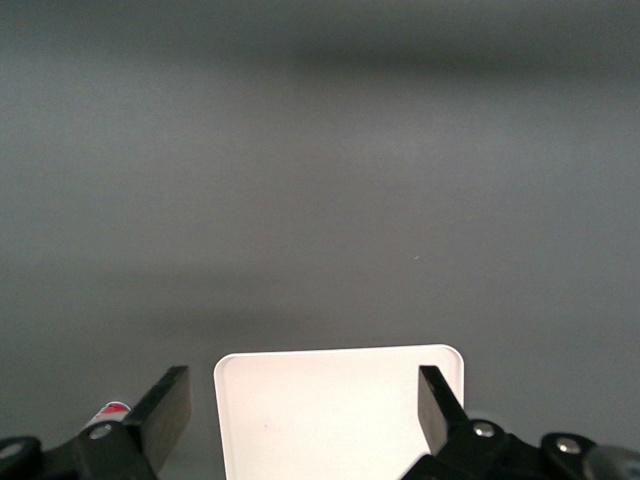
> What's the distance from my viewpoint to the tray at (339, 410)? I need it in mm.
601 mm
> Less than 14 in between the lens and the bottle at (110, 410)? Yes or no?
no
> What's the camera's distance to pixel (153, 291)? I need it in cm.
57.5 cm
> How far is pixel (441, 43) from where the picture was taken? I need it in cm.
51.9 cm
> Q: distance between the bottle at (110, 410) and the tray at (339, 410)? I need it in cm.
36.0 cm
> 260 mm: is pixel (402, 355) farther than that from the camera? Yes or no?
yes
